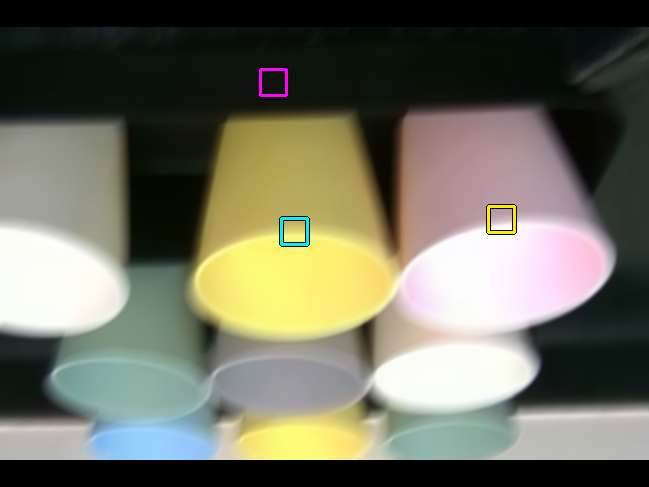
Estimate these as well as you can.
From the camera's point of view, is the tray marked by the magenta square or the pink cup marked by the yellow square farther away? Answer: The tray.
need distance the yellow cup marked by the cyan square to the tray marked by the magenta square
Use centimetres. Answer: 6.4 cm.
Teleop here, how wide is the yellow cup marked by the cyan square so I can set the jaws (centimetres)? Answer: 6.5 cm.
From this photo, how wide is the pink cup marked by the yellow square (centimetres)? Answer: 6.7 cm.
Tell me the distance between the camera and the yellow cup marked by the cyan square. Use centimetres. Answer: 24.3 cm.
